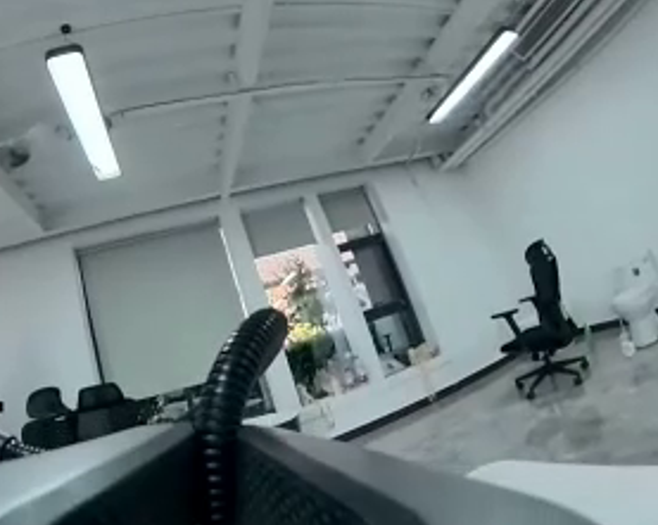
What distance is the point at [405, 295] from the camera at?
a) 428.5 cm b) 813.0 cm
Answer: a
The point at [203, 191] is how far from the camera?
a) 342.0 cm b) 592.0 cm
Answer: a
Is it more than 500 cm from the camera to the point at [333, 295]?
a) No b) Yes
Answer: a
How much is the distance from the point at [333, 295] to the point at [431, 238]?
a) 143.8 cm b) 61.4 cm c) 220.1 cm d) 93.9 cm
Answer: a
